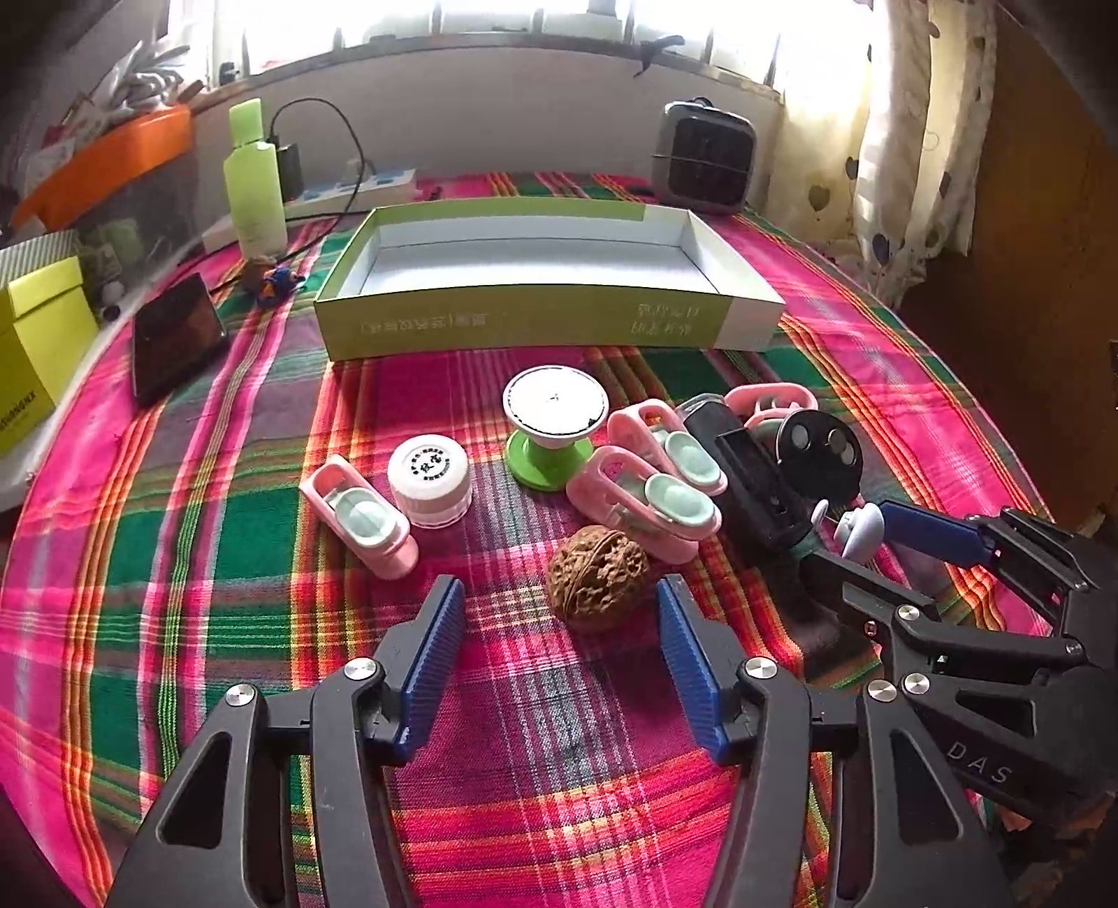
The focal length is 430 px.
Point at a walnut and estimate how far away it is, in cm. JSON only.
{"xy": [598, 578], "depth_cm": 11.0}
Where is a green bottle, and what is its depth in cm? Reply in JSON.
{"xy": [253, 186], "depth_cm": 22.5}
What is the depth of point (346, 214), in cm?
34.4
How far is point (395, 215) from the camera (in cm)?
25.3
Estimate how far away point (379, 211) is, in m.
0.25
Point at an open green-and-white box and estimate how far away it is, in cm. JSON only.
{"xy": [546, 325], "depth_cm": 19.5}
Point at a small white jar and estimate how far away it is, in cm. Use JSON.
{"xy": [430, 479], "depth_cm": 13.1}
